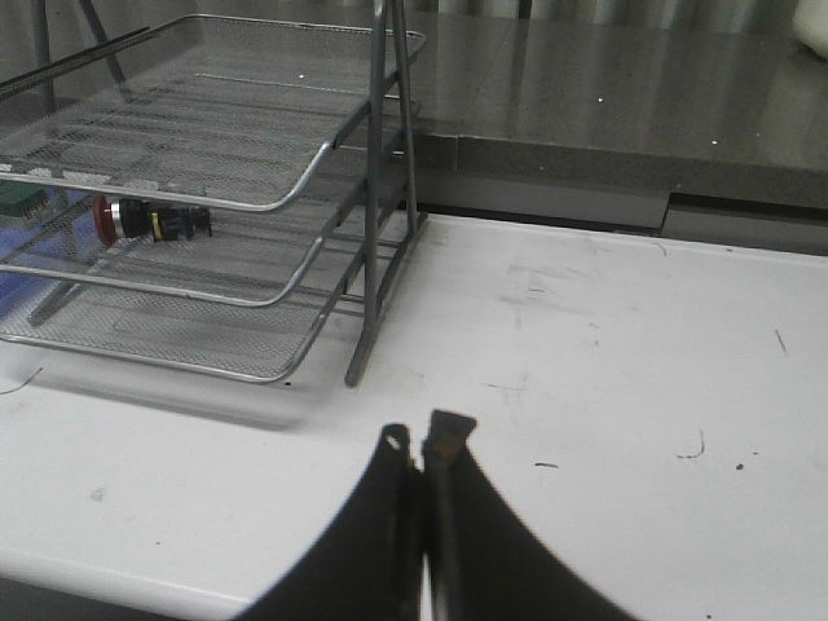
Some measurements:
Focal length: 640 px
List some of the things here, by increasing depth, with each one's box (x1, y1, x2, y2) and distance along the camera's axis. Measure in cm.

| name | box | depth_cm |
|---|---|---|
| metal wire mesh rack | [0, 0, 424, 386] | 40.2 |
| black and red cylinder | [92, 195, 212, 247] | 46.2 |

